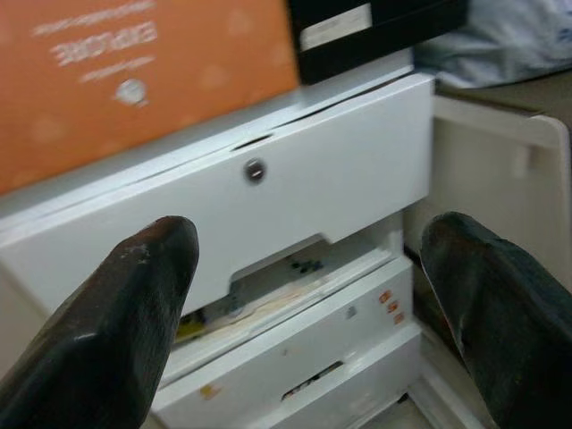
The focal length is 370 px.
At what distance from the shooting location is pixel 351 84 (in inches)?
14.30

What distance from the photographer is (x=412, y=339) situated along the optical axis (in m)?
0.60

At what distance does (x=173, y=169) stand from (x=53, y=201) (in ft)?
0.31

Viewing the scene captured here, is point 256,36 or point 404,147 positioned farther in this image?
point 404,147

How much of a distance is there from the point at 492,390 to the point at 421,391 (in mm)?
808

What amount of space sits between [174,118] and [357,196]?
20.3 cm

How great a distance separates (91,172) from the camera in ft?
0.94

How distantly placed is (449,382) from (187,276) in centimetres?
77.0

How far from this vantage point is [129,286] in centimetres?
6.4

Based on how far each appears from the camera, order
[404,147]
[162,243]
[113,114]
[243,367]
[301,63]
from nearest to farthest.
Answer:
[162,243] → [113,114] → [301,63] → [404,147] → [243,367]

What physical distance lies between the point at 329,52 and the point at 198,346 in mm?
379

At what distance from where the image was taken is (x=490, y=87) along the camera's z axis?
41.0cm

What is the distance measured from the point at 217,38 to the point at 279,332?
14.16 inches

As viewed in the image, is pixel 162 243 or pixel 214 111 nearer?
pixel 162 243

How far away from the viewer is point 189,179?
303 mm

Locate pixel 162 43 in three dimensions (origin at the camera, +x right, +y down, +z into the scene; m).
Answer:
(-0.092, -0.125, 0.264)

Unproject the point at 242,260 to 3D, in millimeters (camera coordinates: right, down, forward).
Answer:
(-46, 46, 365)

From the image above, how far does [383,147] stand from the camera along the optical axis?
0.38 metres

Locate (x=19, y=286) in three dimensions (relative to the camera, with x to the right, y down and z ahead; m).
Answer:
(-0.203, 0.054, 0.275)

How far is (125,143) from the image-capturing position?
0.28 m

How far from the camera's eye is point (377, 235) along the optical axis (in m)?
0.55

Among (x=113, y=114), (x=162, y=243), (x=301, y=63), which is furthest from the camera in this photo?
(x=301, y=63)

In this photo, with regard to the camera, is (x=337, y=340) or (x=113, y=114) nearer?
(x=113, y=114)
